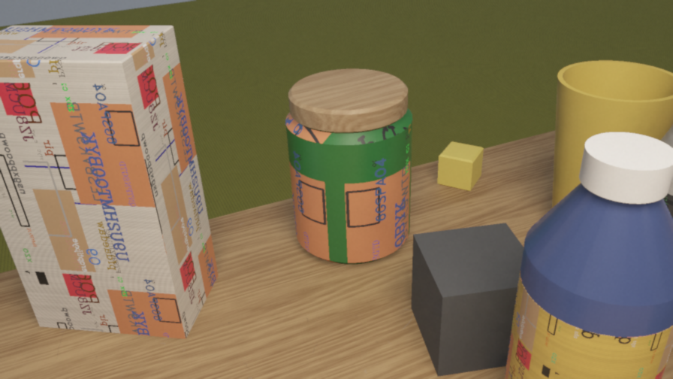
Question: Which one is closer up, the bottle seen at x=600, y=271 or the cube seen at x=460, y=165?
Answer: The bottle

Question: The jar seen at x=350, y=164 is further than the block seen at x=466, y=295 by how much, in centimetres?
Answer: 6.6 cm

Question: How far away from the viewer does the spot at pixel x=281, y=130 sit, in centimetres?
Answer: 243.9 cm

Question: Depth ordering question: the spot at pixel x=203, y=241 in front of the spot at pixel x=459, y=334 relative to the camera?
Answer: No

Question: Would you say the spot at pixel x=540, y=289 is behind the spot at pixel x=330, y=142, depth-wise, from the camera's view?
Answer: No

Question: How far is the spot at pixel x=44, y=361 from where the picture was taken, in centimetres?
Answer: 33.7 cm

